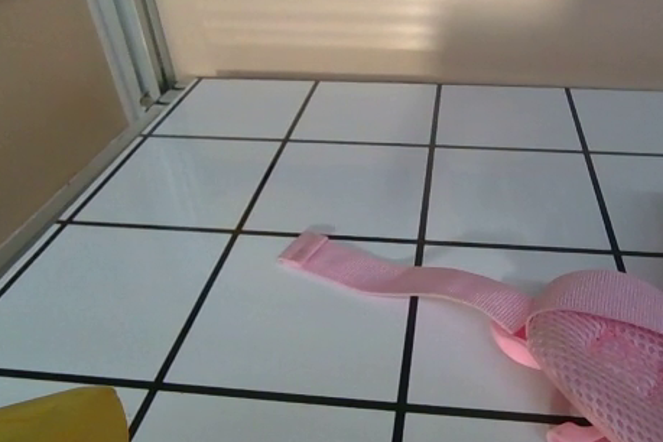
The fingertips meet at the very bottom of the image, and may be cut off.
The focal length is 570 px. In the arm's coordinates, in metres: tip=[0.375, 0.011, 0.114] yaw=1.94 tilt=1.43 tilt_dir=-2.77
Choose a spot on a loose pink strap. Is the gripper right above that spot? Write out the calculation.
Loose pink strap: pixel (403, 279)
Going straight down, the gripper lands: below the image
Gap right in the image: about -0.001 m
Gap up in the image: about 0.152 m
Image right, in the arm's axes = (cos(yaw), sin(yaw)) = (cos(1.94), sin(1.94)) = (-0.361, 0.933)
Image up, in the arm's axes = (-sin(yaw), cos(yaw)) = (-0.933, -0.361)
Move = gap right * image right + gap up * image up = -0.001 * (-0.361, 0.933) + 0.152 * (-0.933, -0.361) = (-0.141, -0.056) m
New position = tip + move = (0.375, 0.011) + (-0.141, -0.056) = (0.234, -0.045) m
Distance to move = sqrt((-0.141)^2 + (-0.056)^2) = 0.152 m
Lined up (within 0.02 m)? 0.152 >= 0.02, so no
